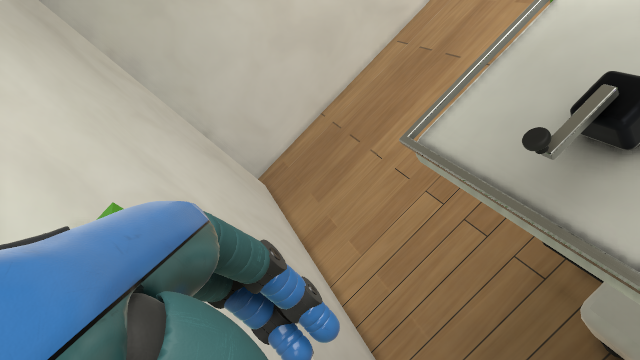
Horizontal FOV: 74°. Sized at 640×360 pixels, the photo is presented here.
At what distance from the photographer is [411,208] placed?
187.1 centimetres

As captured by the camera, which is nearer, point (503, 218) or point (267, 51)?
point (503, 218)

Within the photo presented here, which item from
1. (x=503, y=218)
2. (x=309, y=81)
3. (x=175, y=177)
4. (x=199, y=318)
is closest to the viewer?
(x=199, y=318)

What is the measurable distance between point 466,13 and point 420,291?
173.4 centimetres

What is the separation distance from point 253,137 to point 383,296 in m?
1.50

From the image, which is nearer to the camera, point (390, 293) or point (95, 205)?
point (95, 205)

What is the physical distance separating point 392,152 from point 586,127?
169.8 centimetres

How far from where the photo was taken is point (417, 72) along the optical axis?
2.46m

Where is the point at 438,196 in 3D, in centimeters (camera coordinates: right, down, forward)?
(50.6, 7.1, 181.3)

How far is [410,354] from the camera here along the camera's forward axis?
4.839 ft

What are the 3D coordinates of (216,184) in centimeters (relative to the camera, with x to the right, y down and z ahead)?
(-43.9, 1.9, 179.8)

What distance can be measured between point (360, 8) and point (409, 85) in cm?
67.0

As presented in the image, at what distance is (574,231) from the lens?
0.46 meters

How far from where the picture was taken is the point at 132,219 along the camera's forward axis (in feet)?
0.33

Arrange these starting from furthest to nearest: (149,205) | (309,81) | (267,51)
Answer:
(309,81) → (267,51) → (149,205)

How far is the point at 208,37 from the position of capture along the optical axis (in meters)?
2.45

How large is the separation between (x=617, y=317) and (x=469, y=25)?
1864 mm

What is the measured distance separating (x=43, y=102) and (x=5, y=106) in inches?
7.09

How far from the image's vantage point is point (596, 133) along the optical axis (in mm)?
479

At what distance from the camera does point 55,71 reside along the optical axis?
1.34m

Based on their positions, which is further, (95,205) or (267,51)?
(267,51)

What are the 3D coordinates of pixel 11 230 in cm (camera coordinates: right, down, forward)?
(-44.8, 7.3, 61.6)

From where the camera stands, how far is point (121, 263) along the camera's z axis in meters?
0.08
